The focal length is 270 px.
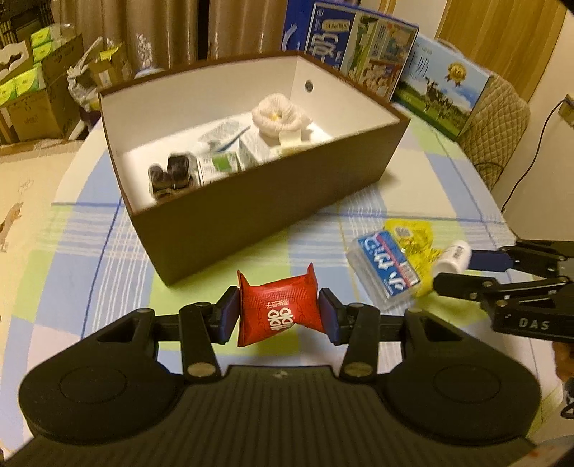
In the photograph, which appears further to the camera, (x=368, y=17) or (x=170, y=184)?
(x=368, y=17)

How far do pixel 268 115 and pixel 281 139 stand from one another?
0.143 feet

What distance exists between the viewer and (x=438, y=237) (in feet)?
1.135

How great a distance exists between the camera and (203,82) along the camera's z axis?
350mm

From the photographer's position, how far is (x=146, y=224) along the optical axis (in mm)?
171

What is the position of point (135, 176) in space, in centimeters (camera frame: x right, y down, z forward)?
(-20.3, -7.1, 32.9)

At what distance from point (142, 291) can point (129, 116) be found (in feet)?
0.813

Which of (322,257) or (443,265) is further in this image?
(322,257)

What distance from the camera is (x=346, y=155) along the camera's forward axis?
27.1cm

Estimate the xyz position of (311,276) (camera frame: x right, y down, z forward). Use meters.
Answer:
(0.018, 0.028, 0.152)

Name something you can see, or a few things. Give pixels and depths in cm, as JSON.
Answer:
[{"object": "brown box", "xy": [251, 216], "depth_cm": 25.0}, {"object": "checked tablecloth", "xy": [90, 252], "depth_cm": 25.5}, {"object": "yellow packet", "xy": [413, 237], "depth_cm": 32.7}, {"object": "red snack packet", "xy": [281, 310], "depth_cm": 13.9}]

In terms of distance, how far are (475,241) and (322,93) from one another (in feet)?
1.172

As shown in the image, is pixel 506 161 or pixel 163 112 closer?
pixel 163 112

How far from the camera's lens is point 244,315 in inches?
5.49

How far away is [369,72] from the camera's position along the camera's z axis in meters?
0.486

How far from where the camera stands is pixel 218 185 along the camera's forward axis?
189 millimetres

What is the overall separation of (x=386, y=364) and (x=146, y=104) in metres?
0.444

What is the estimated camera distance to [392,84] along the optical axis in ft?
1.755
